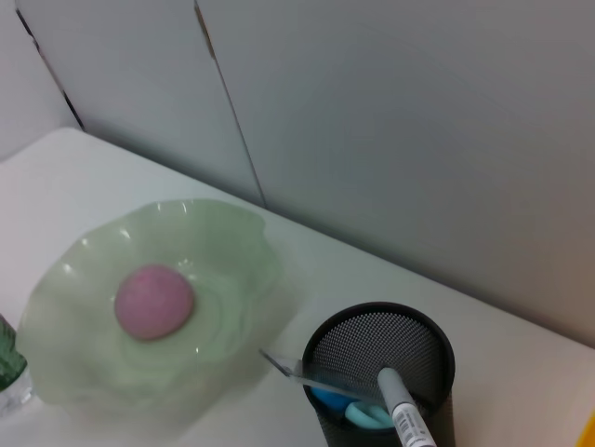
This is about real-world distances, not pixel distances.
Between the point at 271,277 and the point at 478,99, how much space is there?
0.203m

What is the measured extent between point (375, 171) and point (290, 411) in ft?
0.635

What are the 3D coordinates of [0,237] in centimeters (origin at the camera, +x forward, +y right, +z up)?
(65.3, -34.8, -1.4)

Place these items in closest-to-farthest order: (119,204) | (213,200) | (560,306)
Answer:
1. (560,306)
2. (213,200)
3. (119,204)

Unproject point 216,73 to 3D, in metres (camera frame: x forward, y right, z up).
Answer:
(0.513, -0.079, 0.138)

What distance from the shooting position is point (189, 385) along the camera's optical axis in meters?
0.447

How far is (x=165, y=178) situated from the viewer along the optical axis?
2.204 feet

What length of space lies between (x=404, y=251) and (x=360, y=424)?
232mm

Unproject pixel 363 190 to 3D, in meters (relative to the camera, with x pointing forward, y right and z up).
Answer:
(0.476, 0.050, 0.029)

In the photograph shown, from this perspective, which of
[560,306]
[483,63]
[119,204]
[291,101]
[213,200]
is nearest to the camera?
[483,63]

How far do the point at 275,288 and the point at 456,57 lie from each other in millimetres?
258

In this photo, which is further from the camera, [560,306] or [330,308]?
[330,308]

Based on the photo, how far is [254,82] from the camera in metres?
0.482

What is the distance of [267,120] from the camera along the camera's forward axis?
1.660 feet

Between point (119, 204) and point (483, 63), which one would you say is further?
point (119, 204)

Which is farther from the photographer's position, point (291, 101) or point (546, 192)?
point (291, 101)

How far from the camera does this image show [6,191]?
727 mm

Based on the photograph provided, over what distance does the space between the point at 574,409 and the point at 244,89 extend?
1.167 ft

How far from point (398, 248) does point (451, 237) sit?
0.218 feet

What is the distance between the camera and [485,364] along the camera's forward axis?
407 millimetres

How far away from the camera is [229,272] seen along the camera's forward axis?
20.31 inches

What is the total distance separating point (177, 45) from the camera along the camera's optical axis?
52.6 centimetres

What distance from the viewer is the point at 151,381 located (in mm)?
457
